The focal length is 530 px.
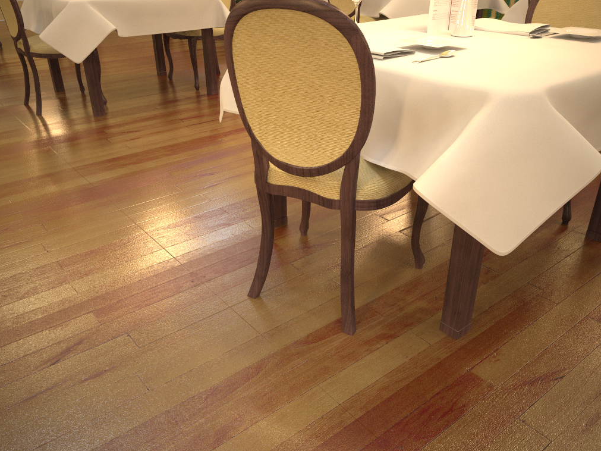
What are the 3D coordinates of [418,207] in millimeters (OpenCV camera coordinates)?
(405, -60, 1817)

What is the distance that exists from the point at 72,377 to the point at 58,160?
1.83m

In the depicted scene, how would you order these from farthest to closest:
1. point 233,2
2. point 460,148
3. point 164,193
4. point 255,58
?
1. point 233,2
2. point 164,193
3. point 255,58
4. point 460,148

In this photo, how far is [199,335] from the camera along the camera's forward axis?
1607mm

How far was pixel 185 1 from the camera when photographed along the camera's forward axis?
145 inches

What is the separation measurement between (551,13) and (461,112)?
1481mm

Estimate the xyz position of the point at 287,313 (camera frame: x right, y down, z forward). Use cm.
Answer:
(-4, 28, 170)

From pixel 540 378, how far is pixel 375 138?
797 mm

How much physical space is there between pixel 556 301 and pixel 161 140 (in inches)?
94.0

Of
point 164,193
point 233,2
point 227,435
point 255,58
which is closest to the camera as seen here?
point 227,435

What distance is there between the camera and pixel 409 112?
1387 millimetres

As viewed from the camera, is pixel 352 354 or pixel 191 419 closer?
pixel 191 419

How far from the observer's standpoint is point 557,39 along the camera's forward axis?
1.79m

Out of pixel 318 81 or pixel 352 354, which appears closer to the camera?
pixel 318 81

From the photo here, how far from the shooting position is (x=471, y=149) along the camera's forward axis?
1.17 m

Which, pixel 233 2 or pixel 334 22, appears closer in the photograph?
pixel 334 22

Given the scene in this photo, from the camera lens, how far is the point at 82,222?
227 centimetres

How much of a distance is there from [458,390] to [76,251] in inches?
58.7

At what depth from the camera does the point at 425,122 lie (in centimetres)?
136

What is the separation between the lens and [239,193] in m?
2.52

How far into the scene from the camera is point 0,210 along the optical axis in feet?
7.84

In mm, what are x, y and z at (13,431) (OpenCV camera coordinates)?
(-706, 507, 1297)

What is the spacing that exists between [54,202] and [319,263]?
1.33 m
